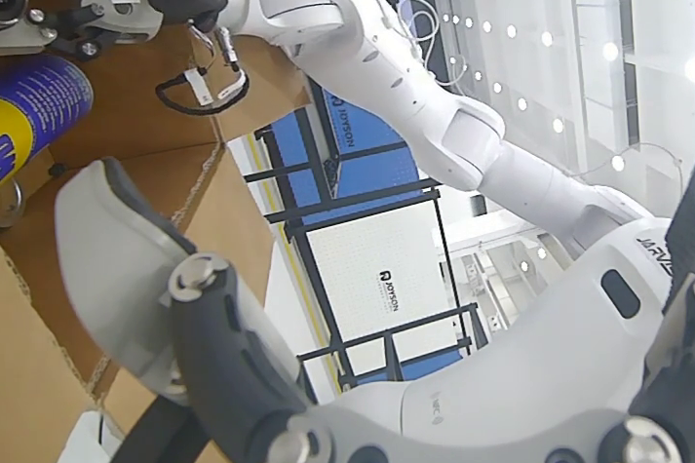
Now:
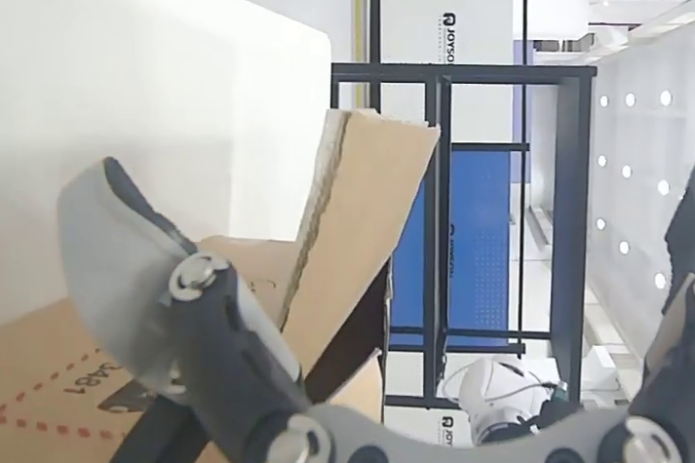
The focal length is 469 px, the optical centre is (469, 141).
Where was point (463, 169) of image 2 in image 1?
hidden
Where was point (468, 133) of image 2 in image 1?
hidden
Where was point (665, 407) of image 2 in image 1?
on the gripper
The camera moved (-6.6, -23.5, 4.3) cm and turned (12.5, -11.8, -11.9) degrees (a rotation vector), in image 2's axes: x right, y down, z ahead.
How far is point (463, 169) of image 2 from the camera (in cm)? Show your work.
Match in image 1: hidden, so can't triangulate
Estimated depth ≈ 321.9 cm
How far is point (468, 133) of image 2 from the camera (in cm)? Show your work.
Match in image 1: hidden, so can't triangulate
Estimated depth ≈ 323.8 cm
